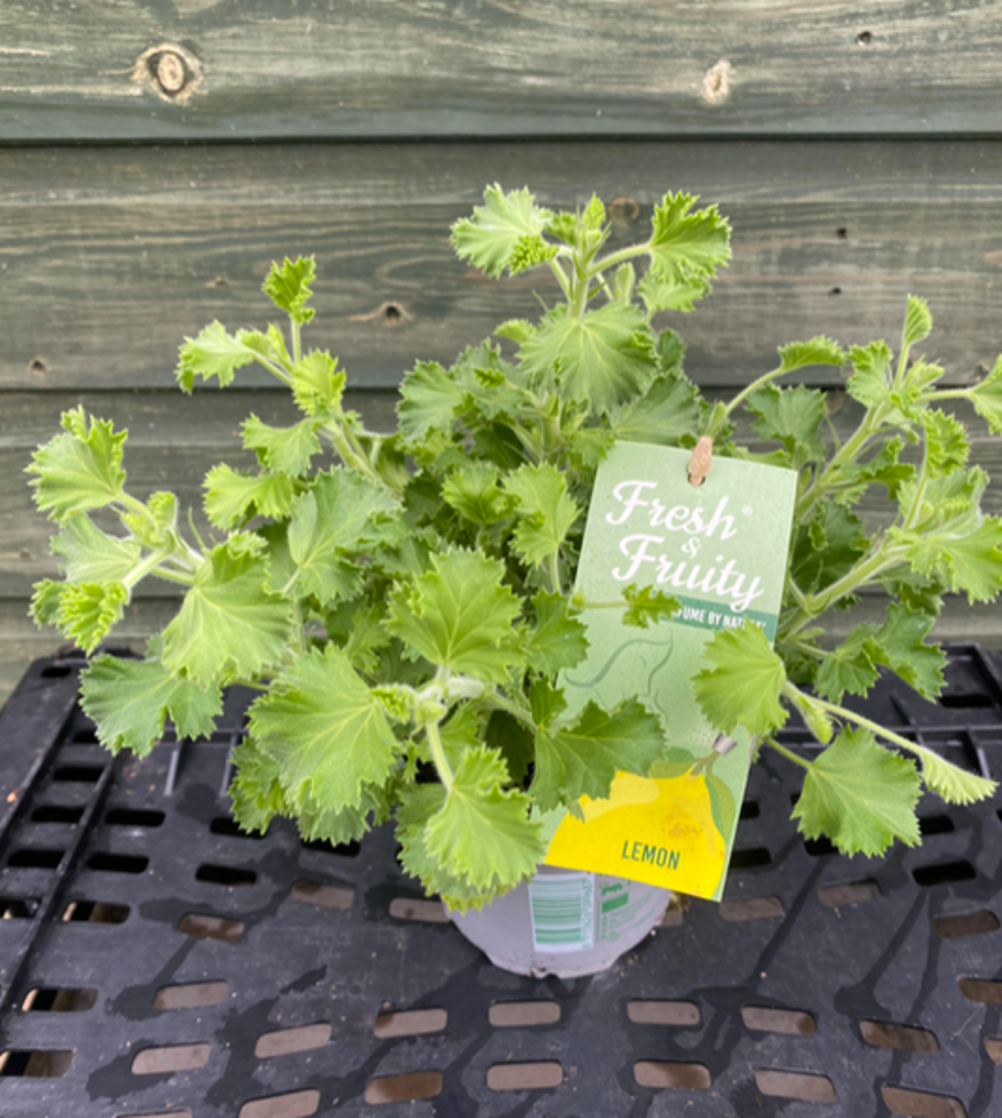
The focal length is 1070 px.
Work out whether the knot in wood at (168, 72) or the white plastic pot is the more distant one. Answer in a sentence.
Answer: The knot in wood is further away.
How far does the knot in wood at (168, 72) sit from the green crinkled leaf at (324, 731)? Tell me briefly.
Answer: ~469mm
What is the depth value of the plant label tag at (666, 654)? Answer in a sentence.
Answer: It's 469mm away.
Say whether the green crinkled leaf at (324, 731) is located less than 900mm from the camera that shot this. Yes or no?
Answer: yes
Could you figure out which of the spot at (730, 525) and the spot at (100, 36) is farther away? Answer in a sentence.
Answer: The spot at (100, 36) is farther.
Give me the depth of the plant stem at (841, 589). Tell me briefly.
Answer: Looks like 485mm.
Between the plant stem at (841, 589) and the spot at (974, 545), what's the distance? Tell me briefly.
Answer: Looks like 60mm.
